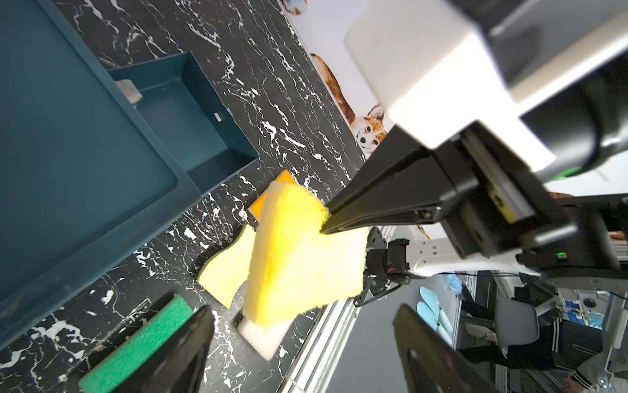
[INFO] the spot at pixel (171, 69) depth estimate (cm): 33.9
[INFO] the spot at pixel (273, 61) distance from lens (cm): 52.2
[INFO] far object the spot at pixel (150, 335) vs the spot at pixel (218, 146): spot at pixel (218, 146)
